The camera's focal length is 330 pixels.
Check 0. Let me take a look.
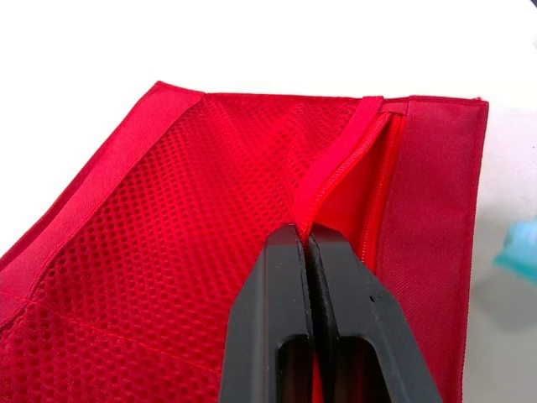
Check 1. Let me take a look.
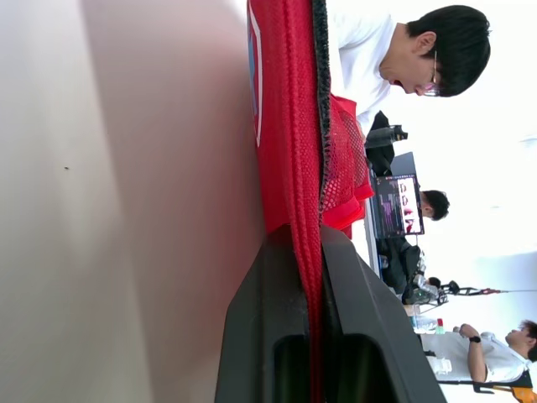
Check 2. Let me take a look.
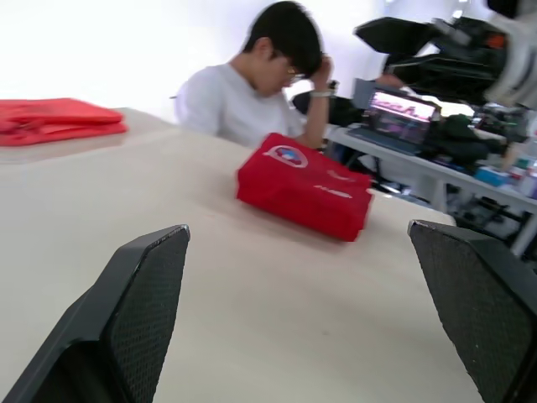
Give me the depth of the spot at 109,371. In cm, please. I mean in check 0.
9.4 centimetres.
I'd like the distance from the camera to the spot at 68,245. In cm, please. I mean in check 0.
12.0 centimetres.
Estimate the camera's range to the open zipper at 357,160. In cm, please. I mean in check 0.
10.7 centimetres.
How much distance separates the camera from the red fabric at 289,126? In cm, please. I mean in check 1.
6.5 centimetres.
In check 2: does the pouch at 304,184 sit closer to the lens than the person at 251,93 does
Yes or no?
Yes.
